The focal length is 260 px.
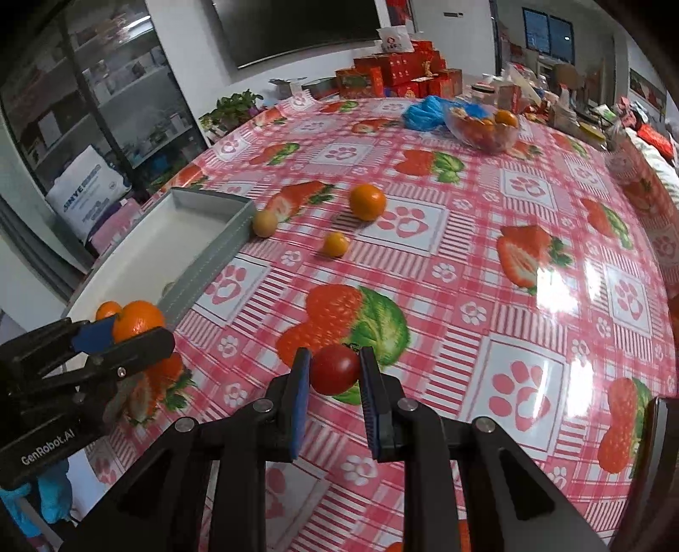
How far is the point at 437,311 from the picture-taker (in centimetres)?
17.1

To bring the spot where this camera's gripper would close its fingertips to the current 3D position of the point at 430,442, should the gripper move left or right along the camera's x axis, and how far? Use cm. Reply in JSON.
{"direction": "right", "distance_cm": 2.6}

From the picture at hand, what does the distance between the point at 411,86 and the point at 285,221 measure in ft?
7.611

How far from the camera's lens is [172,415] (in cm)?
16.2

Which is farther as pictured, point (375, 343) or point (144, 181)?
point (144, 181)

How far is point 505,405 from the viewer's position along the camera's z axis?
12.1 cm

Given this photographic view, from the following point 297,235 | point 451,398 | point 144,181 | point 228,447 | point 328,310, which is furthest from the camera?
point 144,181

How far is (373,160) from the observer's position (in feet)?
1.010

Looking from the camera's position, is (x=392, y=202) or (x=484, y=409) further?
(x=392, y=202)

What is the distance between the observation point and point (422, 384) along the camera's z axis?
14.5 centimetres

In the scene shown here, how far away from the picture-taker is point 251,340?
189 mm

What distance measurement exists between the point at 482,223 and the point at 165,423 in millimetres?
328

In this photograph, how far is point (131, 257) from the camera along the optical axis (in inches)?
12.05

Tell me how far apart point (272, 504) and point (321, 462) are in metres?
0.044

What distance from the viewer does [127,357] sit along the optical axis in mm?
93

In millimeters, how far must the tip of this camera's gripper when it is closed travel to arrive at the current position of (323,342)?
48

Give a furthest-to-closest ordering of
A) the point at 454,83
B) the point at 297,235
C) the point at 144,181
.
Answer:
the point at 454,83, the point at 144,181, the point at 297,235

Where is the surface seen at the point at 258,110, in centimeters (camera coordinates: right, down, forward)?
(-54.0, -129.9, 150.2)

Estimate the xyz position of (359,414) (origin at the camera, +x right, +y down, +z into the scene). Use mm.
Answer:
(16, 74, 143)

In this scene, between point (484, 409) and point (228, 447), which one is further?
point (484, 409)

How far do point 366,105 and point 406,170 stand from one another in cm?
32.6

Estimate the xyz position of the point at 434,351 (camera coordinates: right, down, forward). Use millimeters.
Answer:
(65, 39, 155)

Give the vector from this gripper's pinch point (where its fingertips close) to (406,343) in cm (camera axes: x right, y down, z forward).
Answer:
(4.7, -0.2, 3.4)

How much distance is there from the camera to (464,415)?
12.6cm

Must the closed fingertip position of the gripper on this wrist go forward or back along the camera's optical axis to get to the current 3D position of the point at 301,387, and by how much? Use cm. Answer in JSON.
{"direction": "back", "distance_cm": 3.8}

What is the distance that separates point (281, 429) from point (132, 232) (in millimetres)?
388

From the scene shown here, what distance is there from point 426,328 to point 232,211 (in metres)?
0.239
